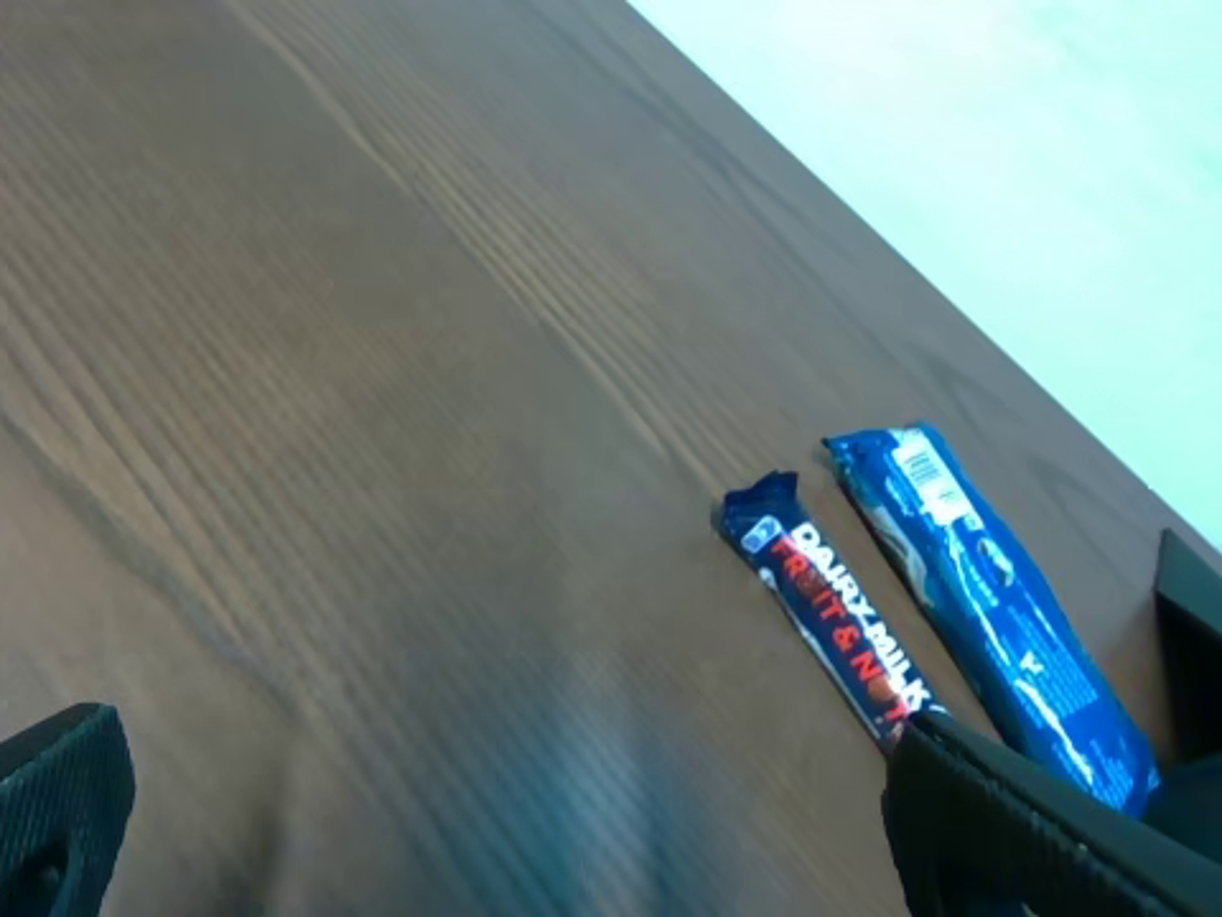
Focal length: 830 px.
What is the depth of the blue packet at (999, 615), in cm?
33.3
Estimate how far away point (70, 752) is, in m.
0.08
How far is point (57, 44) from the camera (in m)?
0.32
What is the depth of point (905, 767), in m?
0.09
